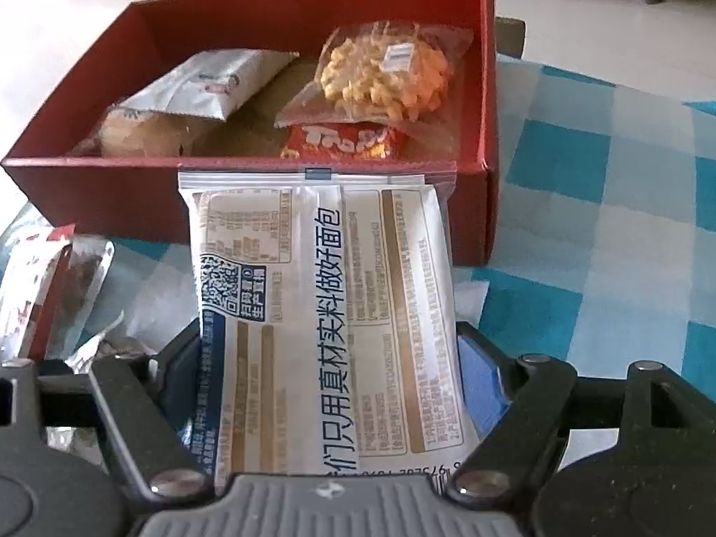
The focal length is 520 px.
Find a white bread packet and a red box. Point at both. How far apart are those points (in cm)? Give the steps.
White bread packet: pixel (325, 317), depth ≈ 13.9 cm
Red box: pixel (485, 115), depth ≈ 21.3 cm
Offset across the image ≈ 9.7 cm
Depth offset = 21.3 − 13.9 = 7.4 cm
Straight-line distance = √(offset across the image² + depth offset²) = √(9.7² + 7.4²) = 12.2 cm
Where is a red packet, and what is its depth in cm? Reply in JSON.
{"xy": [346, 143], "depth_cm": 29.4}
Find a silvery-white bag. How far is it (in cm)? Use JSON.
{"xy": [214, 83], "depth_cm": 30.3}
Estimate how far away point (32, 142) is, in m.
0.30
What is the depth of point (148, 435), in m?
0.07
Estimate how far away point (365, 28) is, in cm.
34.0
